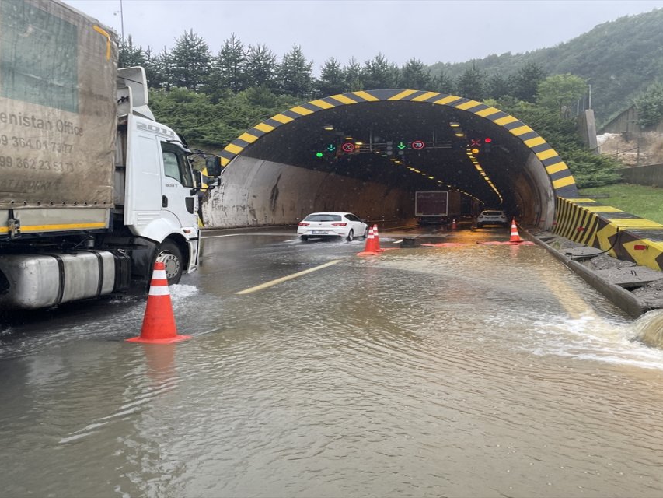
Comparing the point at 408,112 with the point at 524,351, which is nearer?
the point at 524,351

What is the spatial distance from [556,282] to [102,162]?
7909 mm

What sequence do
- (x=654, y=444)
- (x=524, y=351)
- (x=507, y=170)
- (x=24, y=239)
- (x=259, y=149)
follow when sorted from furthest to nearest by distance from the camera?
(x=507, y=170) > (x=259, y=149) > (x=24, y=239) > (x=524, y=351) > (x=654, y=444)

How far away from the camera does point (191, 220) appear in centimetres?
1093

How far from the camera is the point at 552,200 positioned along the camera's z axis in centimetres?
2793

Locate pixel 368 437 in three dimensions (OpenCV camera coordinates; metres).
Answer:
(0.22, 1.13, 3.77)

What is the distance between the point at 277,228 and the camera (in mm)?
36768

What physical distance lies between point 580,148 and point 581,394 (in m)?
39.6

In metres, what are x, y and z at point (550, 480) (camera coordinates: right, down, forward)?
(1.10, 1.16, 3.15)

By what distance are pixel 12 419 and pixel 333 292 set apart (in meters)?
6.26

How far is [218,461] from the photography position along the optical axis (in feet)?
11.2

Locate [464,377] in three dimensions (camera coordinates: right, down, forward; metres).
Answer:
(1.08, 1.04, 5.08)

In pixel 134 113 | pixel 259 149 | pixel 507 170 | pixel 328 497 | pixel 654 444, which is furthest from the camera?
pixel 507 170

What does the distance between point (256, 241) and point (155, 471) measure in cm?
2063

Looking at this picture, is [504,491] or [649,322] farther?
[649,322]

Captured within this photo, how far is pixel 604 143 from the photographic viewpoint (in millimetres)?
60226

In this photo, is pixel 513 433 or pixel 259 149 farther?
pixel 259 149

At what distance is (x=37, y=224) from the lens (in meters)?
7.34

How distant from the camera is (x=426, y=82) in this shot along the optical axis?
6463cm

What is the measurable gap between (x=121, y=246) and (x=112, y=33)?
302 cm

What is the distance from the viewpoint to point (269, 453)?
3524mm

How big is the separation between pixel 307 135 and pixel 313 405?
3017cm

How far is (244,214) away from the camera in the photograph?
3309cm
